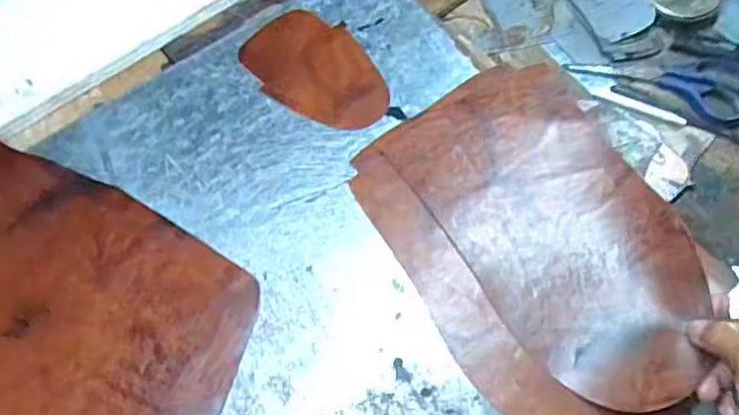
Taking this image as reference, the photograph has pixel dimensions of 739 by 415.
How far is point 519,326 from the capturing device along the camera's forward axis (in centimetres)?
49.3

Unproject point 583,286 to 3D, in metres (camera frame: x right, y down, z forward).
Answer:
(0.170, 0.063, 0.499)

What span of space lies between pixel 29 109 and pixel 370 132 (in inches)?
13.31

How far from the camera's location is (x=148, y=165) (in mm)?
589

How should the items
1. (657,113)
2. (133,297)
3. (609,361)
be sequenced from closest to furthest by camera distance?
(609,361), (133,297), (657,113)

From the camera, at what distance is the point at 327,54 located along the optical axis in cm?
63.8

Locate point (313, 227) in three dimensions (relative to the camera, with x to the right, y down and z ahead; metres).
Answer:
(-0.049, 0.017, 0.553)

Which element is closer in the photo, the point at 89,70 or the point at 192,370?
the point at 192,370

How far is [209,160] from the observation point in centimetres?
59.1

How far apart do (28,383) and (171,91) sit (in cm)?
29.3

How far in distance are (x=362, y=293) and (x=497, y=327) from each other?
0.372 feet

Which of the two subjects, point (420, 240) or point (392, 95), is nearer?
point (420, 240)

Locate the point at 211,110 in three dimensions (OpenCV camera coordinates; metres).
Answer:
(-0.154, -0.094, 0.618)

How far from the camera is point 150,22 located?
2.169 feet

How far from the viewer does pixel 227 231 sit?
55.6 centimetres

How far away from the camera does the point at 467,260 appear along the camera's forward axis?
1.719 feet

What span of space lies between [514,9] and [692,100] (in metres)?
0.20

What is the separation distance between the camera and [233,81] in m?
0.63

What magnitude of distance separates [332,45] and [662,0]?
0.34m

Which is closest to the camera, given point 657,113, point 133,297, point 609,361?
point 609,361

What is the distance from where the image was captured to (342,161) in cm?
58.0

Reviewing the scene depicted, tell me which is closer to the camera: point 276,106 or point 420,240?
point 420,240

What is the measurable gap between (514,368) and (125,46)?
492mm
